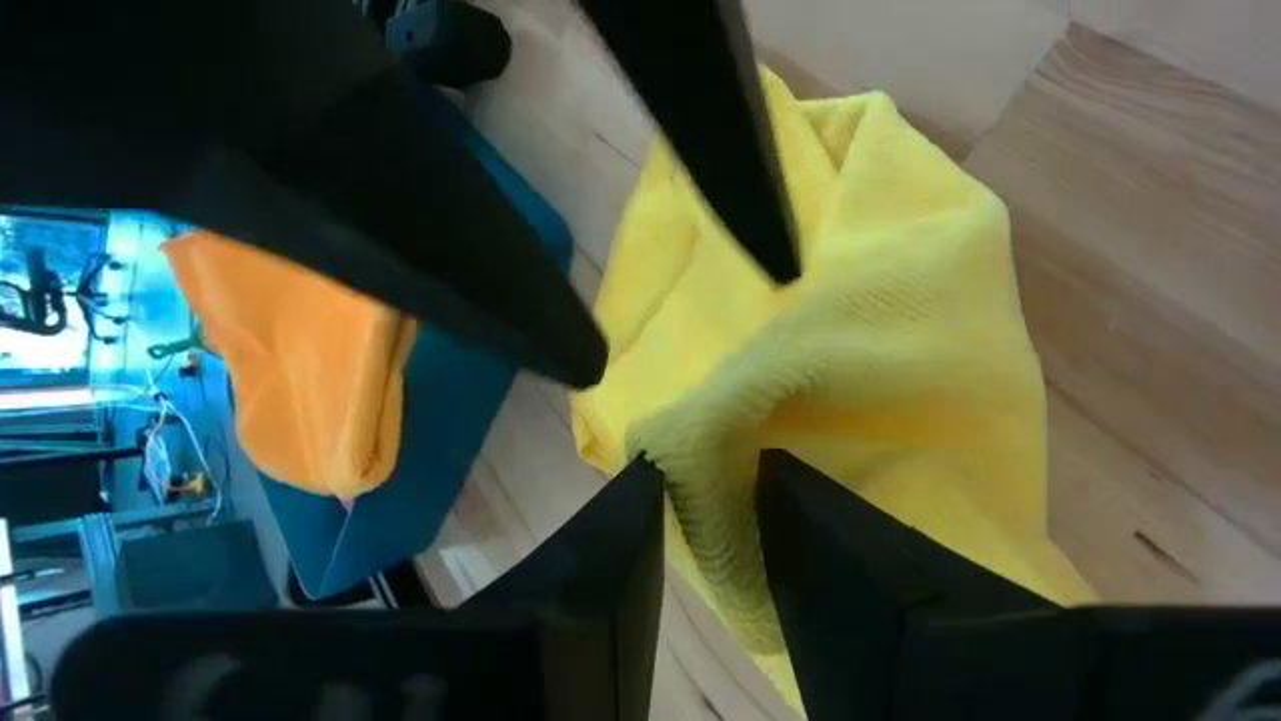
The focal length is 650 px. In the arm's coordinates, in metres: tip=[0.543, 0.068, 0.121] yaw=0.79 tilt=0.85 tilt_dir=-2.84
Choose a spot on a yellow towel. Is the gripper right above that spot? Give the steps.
Yellow towel: at (865, 369)
Spot straight below the gripper: (706, 480)
Offset right in the picture ≈ 0.011 m
Offset up in the picture ≈ 0.018 m
Picture right, in the arm's axes = (cos(yaw), sin(yaw)) = (cos(0.79), sin(0.79)) = (0.704, 0.710)
Picture up, in the arm's axes = (-sin(yaw), cos(yaw)) = (-0.710, 0.704)
Move = offset right × picture right + offset up × picture up = 0.011 × (0.704, 0.710) + 0.018 × (-0.710, 0.704) = (-0.005, 0.020) m
New position = tip + move = (0.543, 0.068) + (-0.005, 0.020) = (0.538, 0.088) m
Distance to move = √((-0.005)² + 0.020²) = 0.021 m
Lined up (within 0.02 m)? 0.021 ≥ 0.02, so no
